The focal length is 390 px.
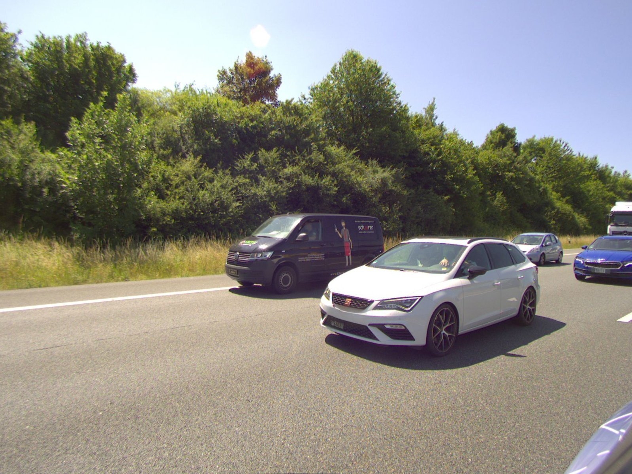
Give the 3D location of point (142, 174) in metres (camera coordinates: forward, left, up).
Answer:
(17.84, 8.05, 2.78)

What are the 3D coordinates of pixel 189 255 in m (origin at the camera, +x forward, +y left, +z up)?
(13.52, 4.42, -0.63)

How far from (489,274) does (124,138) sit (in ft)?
47.4

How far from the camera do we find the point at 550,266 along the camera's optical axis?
17.7 metres

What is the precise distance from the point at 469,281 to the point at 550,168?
204ft

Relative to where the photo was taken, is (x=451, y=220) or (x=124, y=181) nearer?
(x=124, y=181)

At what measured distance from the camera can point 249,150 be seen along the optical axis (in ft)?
74.8

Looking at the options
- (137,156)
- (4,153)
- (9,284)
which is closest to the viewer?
(9,284)

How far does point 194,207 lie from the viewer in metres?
17.5

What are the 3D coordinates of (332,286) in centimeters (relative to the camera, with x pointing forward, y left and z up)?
(547, -23, -66)

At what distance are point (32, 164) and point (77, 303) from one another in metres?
10.5

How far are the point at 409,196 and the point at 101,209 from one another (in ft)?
70.4

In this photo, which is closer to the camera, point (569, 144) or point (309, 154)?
point (309, 154)

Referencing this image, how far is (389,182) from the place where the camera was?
24.9 m

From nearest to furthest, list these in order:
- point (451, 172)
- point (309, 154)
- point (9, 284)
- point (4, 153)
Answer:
point (9, 284) → point (4, 153) → point (309, 154) → point (451, 172)

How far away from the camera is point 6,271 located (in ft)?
33.8

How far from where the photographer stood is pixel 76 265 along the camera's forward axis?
11.3 metres

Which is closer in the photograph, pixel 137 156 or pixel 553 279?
pixel 553 279

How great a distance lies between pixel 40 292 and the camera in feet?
29.6

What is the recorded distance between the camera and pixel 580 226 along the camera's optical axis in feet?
164

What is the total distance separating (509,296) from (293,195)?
53.1ft

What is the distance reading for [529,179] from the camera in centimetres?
5061

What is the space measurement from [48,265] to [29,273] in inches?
29.5
